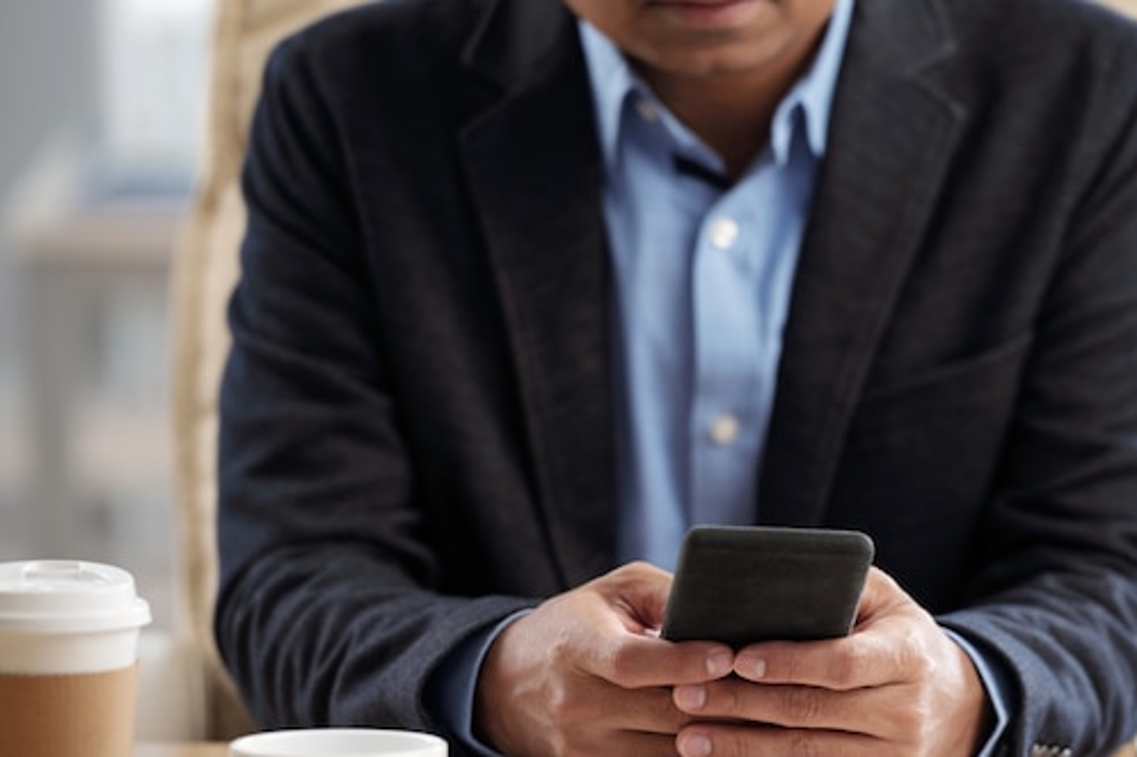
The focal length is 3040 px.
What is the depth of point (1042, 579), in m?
1.63
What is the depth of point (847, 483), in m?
1.75
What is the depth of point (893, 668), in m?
1.34
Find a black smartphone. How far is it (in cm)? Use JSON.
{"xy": [767, 584], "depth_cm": 127.1}
